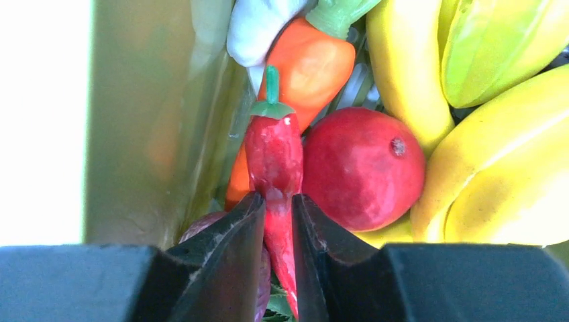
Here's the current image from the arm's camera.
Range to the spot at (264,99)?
13.7 centimetres.
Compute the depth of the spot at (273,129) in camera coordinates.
12.9 centimetres.
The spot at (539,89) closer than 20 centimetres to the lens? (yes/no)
Yes.
